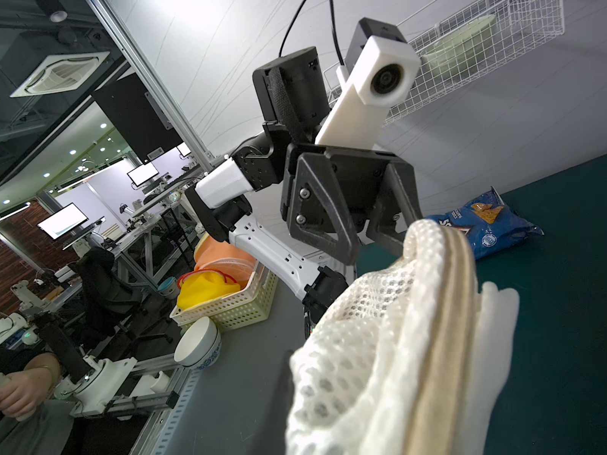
From where this photo was taken, how far away is point (200, 259)? Use centimeters.
Approx. 73.5cm.

What is the depth value of point (207, 107)? Use centimeters.
Approx. 67.3cm.

How far does point (266, 353) lie from the point of view of this shot? Use centimeters.
Approx. 63.1cm.

Is the camera more than 50cm away from point (200, 69)? Answer yes or no.
Yes.

What's the camera depth reading for point (448, 208)? Use centimeters.
Approx. 71.7cm.

Guess how far point (20, 376) is from the lens. Use centimeters.
Approx. 60.0cm.

Point (448, 208) from point (200, 259), distance? Use centimeters.
Approx. 71.4cm.

